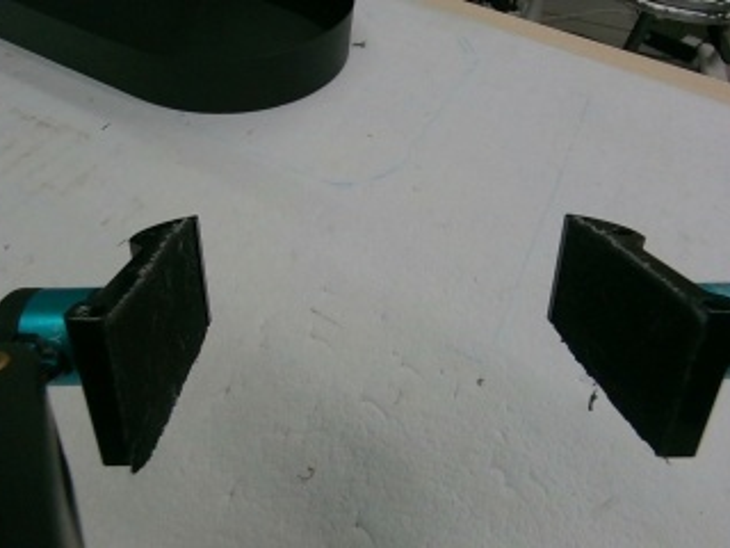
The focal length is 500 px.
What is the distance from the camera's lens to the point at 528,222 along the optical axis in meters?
0.225

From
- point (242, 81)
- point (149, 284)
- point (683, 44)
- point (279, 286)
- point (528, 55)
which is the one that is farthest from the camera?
point (683, 44)

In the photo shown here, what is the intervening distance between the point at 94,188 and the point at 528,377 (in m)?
0.194

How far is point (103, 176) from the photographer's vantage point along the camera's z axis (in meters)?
0.216

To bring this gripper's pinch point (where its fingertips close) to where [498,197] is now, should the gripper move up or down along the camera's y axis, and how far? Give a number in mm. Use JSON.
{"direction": "up", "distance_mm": 42}

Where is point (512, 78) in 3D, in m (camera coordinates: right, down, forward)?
(0.088, -0.117, 0.301)

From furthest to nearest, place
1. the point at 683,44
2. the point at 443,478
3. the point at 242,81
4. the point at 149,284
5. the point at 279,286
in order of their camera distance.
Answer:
the point at 683,44 > the point at 242,81 > the point at 279,286 > the point at 443,478 > the point at 149,284

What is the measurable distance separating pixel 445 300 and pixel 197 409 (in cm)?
9.9

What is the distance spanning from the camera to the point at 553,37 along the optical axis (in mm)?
345

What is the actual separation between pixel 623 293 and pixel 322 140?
0.184 meters

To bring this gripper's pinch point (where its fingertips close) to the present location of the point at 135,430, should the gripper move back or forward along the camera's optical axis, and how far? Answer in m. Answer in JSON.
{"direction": "back", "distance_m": 0.036}

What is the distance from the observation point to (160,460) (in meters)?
0.145

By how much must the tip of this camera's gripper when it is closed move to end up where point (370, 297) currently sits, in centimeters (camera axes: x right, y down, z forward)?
(-0.1, 0.3, 7.8)

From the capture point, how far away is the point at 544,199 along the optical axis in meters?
0.236

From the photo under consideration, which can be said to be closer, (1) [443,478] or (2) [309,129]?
(1) [443,478]

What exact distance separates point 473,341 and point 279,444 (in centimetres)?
7.8

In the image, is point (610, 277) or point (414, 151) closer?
point (610, 277)

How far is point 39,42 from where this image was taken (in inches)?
10.26

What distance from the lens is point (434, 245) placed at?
0.211 metres

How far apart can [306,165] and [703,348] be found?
7.37 inches

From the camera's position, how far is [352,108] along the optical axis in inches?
10.48

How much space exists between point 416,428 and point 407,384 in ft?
0.050

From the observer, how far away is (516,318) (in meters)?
0.192

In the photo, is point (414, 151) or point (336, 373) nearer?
point (336, 373)

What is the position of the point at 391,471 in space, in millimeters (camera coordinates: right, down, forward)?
(8, 60, 151)

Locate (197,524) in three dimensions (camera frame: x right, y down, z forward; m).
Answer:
(-0.047, 0.070, 0.136)

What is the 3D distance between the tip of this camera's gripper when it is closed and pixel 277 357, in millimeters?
70
